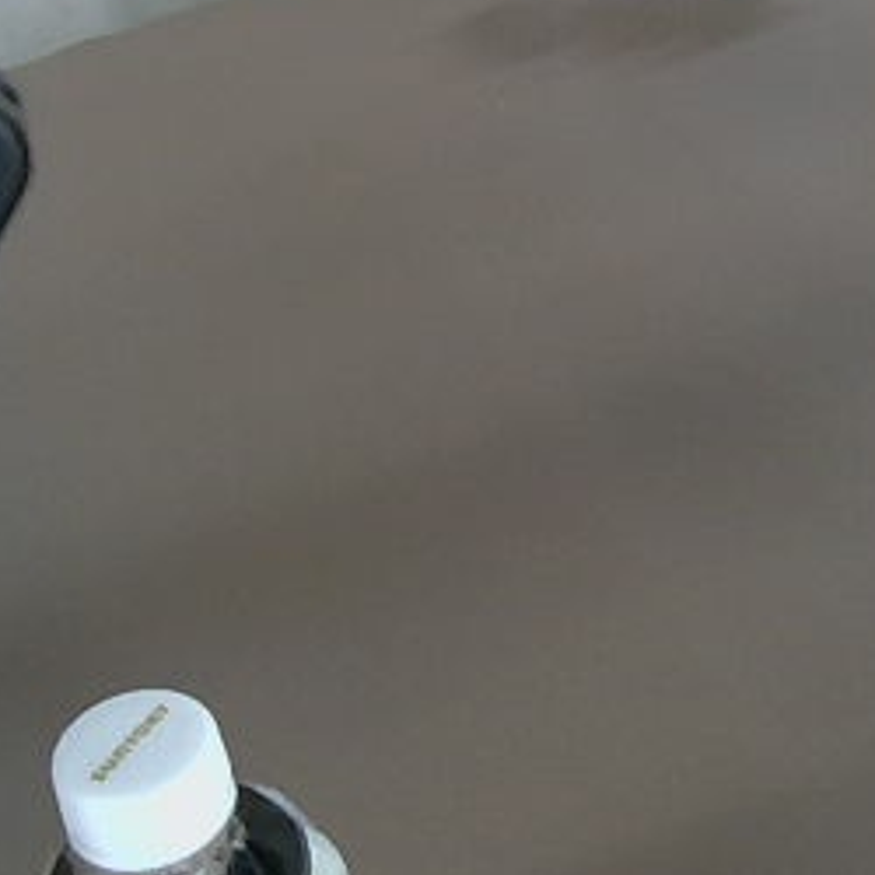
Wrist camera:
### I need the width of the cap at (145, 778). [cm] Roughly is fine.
Somewhere near 3 cm.

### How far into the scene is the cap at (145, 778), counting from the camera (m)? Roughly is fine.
0.29 m or so.

